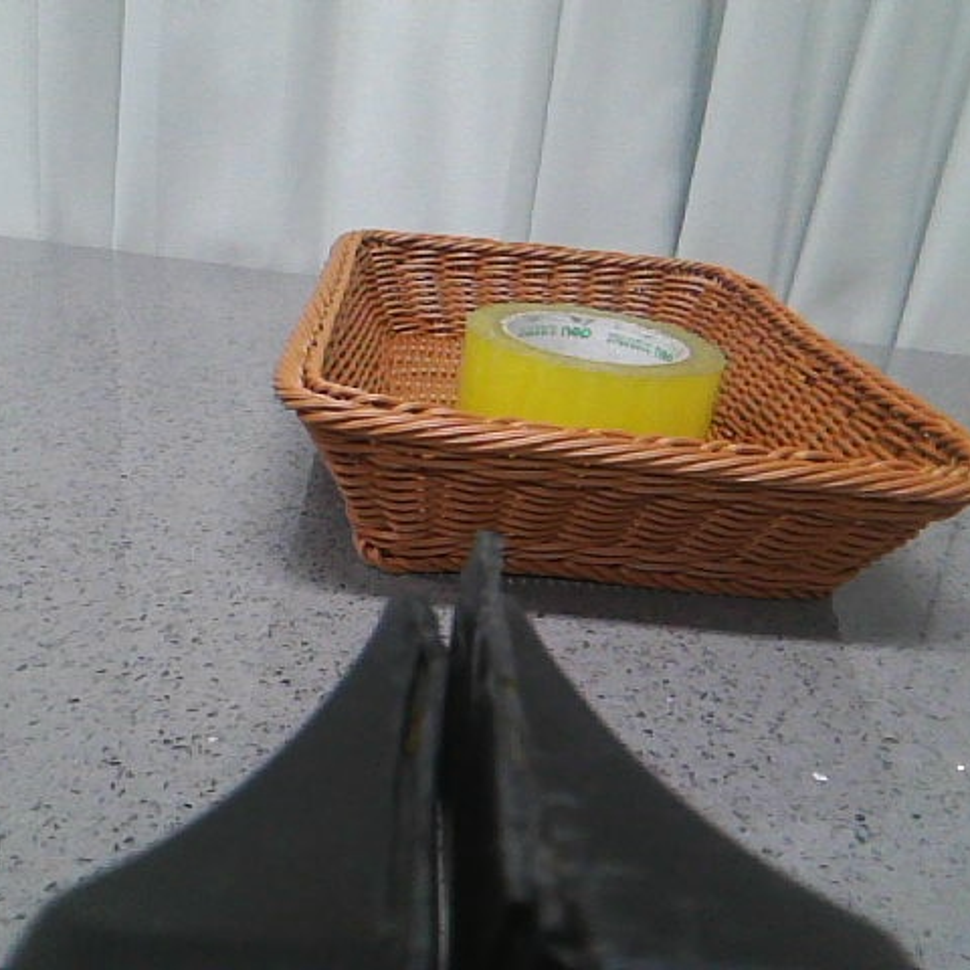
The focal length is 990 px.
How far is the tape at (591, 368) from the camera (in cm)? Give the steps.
Physical size ≈ 10.4 cm
Edges: (464, 351), (718, 386)
Size in pixels = √((718 - 464)² + (386 - 351)²) = 256 px
Depth = focal length × physical size / size in pixels = 990 × 10.4 / 256 = 40.2 cm
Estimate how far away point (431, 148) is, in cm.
73.6
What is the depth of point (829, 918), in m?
0.060
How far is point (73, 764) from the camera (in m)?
0.237
